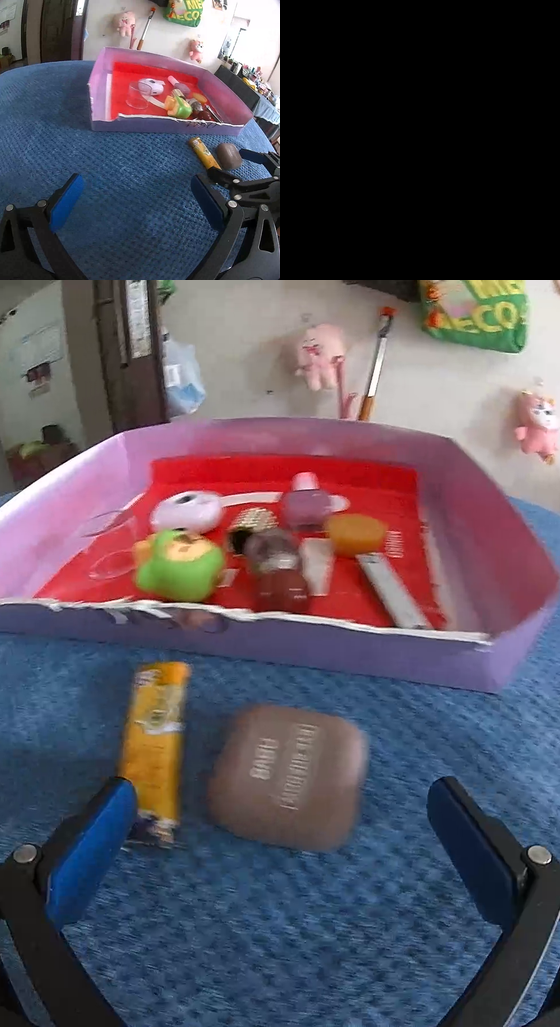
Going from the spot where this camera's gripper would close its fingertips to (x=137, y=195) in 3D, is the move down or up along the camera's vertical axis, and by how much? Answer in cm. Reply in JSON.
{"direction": "down", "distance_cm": 2.3}

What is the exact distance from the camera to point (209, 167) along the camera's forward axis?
16.2 centimetres

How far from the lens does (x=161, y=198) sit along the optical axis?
0.423ft

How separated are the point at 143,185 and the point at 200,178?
6.2 cm

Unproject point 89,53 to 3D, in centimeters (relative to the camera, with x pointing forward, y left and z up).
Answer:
(96.7, 45.4, 78.9)

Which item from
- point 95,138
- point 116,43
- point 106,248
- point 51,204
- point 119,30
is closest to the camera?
point 51,204

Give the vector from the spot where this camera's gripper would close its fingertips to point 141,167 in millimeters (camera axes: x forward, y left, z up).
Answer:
(17, -5, 1)

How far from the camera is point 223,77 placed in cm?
113.6

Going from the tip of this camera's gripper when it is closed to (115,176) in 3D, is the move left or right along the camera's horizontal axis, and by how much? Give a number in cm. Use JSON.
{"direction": "left", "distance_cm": 2.2}

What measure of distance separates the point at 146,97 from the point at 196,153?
11.6 cm

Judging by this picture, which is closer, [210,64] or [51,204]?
[51,204]

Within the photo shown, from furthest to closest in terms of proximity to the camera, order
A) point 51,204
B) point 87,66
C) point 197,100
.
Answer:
point 87,66 > point 197,100 > point 51,204

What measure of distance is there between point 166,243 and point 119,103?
208mm

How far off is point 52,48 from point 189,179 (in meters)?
0.998

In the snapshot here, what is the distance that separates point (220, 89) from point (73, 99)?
1.143 feet

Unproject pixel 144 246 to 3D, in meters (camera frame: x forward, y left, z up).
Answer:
(0.092, -0.005, -0.098)

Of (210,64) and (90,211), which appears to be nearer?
(90,211)

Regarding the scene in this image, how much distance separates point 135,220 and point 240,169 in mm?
196

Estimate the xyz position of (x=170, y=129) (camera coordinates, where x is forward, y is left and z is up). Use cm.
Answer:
(18.2, -4.3, 1.4)

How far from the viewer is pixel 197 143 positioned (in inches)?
7.16

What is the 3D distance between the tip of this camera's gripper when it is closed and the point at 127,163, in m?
0.021

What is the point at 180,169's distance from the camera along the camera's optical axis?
159mm

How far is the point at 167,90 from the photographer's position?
0.961 feet

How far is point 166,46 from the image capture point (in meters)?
0.989

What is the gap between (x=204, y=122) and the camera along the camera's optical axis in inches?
6.73

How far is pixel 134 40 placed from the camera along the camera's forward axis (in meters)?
0.883

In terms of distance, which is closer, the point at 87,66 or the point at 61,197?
the point at 61,197
